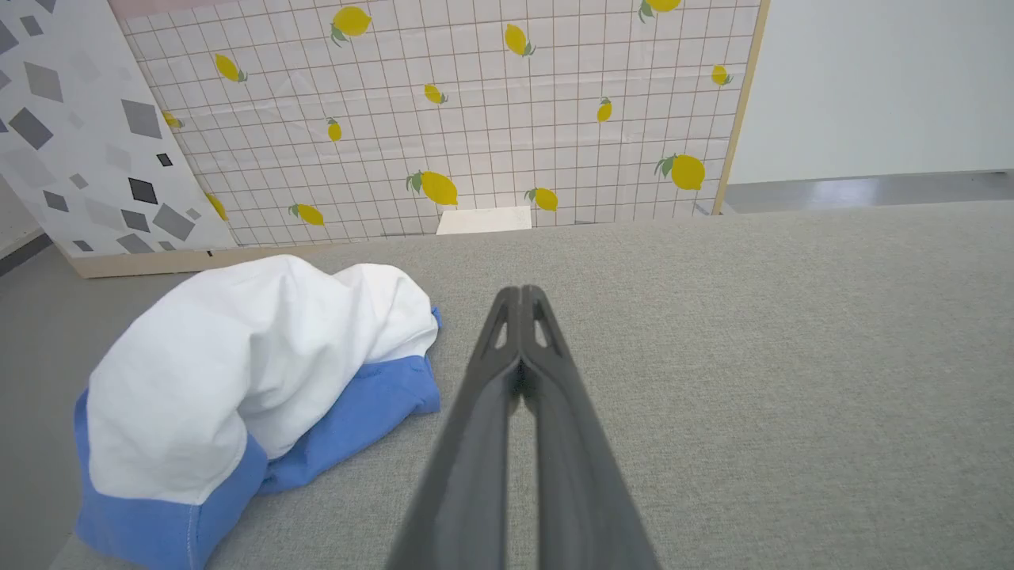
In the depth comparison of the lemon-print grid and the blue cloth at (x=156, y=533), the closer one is the blue cloth.
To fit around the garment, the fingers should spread 133 millimetres.
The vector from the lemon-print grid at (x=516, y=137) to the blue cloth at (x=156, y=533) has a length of 853 millimetres.
